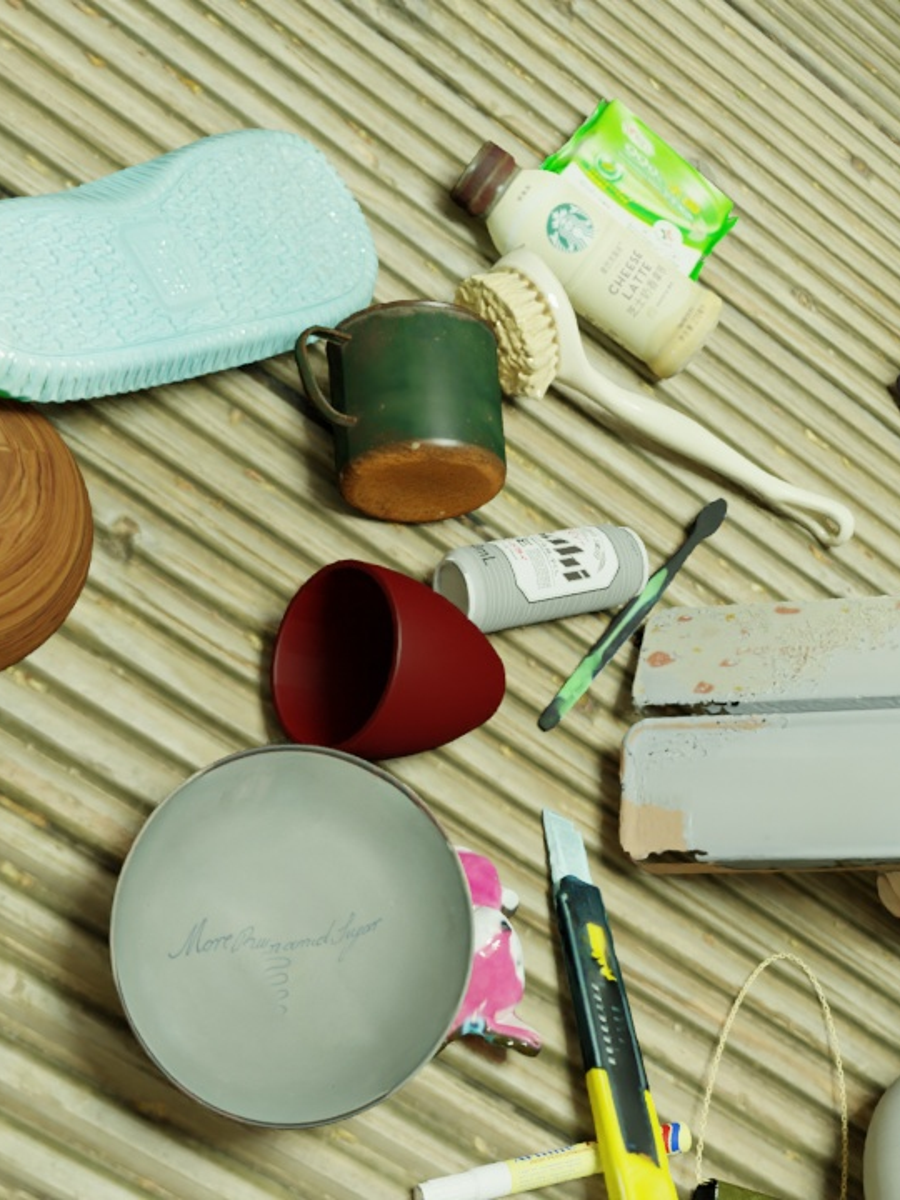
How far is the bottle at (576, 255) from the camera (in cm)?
86.3
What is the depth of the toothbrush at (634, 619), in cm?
81.4
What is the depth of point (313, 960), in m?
0.594
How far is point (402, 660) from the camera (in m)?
0.655
